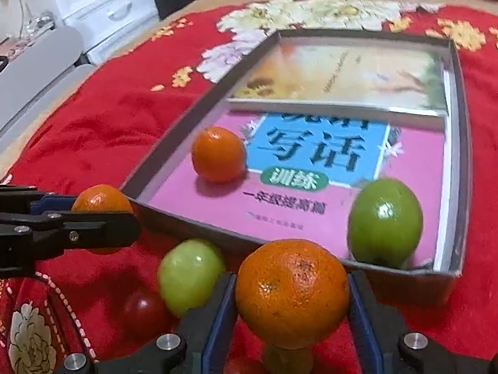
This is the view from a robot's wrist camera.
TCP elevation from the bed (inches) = 1.9
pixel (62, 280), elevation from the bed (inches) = 0.0
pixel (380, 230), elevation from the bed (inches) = 1.5
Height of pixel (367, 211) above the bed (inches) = 1.6
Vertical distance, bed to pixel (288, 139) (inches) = 0.0
